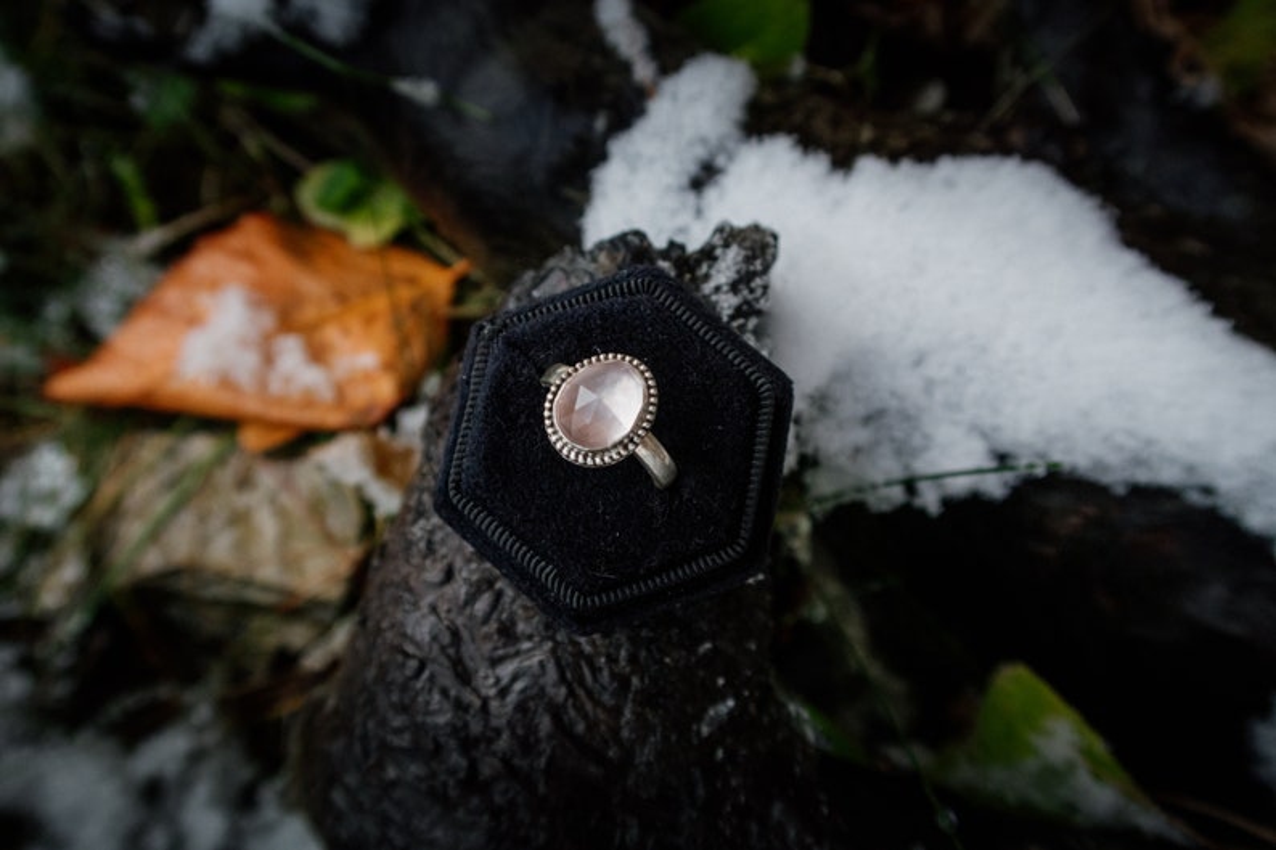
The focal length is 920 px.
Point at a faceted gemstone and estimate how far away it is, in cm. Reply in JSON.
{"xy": [600, 404], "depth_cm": 12.8}
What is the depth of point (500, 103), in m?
0.193
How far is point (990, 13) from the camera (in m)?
0.218
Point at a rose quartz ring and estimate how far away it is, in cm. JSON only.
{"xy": [606, 413], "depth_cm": 12.7}
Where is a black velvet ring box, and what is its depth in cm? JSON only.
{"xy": [616, 505], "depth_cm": 13.8}
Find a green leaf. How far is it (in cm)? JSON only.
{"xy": [1042, 760], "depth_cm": 16.4}
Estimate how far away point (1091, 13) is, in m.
0.205
